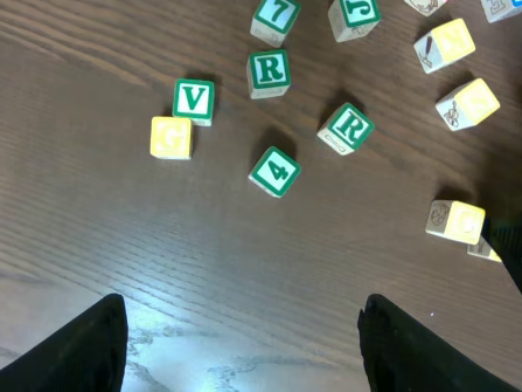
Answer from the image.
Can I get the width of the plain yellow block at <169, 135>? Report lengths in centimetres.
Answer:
3.1
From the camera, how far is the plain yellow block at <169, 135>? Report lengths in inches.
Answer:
11.6
